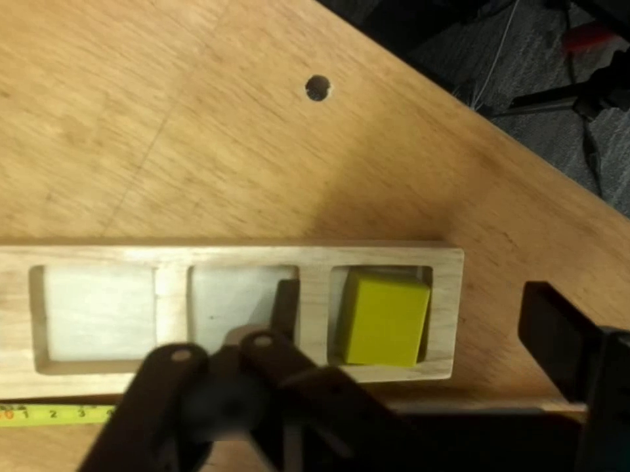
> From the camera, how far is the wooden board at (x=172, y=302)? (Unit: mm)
approximately 172mm
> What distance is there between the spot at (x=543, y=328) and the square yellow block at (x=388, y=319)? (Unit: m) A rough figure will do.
approximately 0.05m
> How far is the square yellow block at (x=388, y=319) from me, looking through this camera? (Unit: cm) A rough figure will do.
approximately 17cm
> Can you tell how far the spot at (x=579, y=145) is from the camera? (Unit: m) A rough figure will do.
approximately 1.17m
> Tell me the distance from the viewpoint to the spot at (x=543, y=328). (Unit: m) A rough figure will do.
approximately 0.15m
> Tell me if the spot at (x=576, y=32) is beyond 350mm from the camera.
yes
